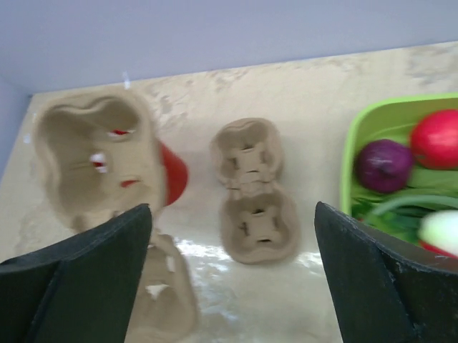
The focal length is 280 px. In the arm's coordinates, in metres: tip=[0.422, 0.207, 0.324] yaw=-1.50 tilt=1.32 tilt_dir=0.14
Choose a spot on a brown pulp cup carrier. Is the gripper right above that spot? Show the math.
Brown pulp cup carrier: at (260, 223)
Going straight down, the gripper lands at: (291, 270)
Gap right in the image ≈ -0.037 m
Gap up in the image ≈ 0.064 m
Image right, in the arm's axes = (cos(yaw), sin(yaw)) = (cos(-1.50), sin(-1.50)) = (0.071, -0.997)
Image up, in the arm's axes = (-sin(yaw), cos(yaw)) = (0.997, 0.071)
Move = gap right × image right + gap up × image up = -0.037 × (0.071, -0.997) + 0.064 × (0.997, 0.071) = (0.061, 0.041) m
Target = tip + move = (0.422, 0.207) + (0.061, 0.041) = (0.483, 0.248) m
Length of the move = √(0.061² + 0.041²) = 0.073 m
Lined up (within 0.02 m)? 0.073 ≥ 0.02, so no
